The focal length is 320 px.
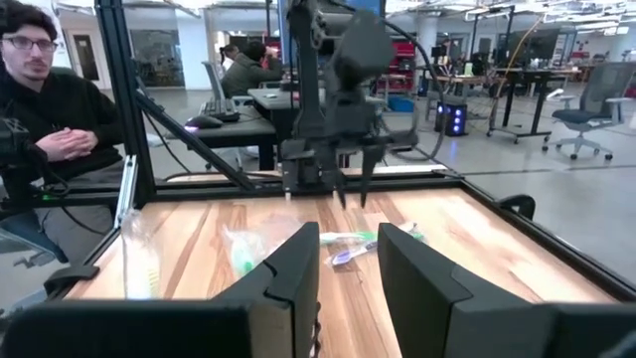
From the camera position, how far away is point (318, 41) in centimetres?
44.4

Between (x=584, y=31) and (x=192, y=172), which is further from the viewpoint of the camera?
(x=584, y=31)

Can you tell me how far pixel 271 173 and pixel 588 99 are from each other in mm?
4273

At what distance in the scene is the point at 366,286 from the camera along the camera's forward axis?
0.45 meters

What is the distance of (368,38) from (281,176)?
1.486 feet

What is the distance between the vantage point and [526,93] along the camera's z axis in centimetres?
528.3

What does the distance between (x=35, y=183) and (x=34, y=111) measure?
0.74 meters

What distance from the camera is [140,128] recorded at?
2.135 feet

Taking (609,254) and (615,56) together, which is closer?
(609,254)

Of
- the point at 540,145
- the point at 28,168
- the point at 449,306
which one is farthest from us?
the point at 540,145

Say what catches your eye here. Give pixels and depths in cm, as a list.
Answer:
- person [45,94]: 123.8 cm

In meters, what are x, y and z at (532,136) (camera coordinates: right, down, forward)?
(3.089, -0.627, 4.629)

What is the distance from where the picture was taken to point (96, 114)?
143.0cm

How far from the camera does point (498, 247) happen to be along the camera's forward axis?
1.778ft

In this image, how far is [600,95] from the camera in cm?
353.4

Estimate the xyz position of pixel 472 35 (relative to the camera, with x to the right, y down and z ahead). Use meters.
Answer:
(2.342, -2.200, 4.871)

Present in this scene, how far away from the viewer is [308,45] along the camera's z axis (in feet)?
2.13

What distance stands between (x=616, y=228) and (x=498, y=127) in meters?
2.86
